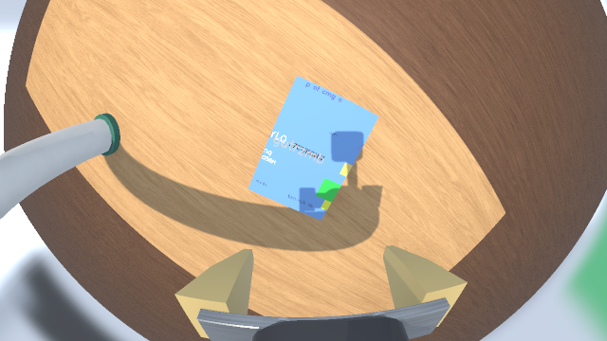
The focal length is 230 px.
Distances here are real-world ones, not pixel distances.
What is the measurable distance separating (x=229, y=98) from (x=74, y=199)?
8.763 feet

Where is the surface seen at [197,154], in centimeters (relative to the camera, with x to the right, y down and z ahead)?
(-18.2, -2.7, 35.9)

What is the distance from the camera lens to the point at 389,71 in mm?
302

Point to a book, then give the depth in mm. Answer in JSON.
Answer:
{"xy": [311, 149], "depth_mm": 327}

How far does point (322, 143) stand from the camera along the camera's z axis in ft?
1.060

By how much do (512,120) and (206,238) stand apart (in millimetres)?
1923

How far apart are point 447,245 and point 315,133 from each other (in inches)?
15.04

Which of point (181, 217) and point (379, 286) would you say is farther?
point (379, 286)

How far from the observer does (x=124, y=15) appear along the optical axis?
26.7 centimetres

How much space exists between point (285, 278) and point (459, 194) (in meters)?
0.398

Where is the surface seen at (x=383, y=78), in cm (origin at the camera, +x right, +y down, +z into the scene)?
(12.1, -14.0, 30.6)

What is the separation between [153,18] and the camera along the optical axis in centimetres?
27.5

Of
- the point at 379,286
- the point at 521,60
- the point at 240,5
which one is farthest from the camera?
the point at 521,60

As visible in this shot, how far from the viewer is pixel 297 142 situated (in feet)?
1.064

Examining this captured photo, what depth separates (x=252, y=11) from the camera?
0.278m

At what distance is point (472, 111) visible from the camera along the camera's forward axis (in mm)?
1120

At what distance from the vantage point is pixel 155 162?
14.45 inches

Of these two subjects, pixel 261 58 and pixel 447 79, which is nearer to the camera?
pixel 261 58
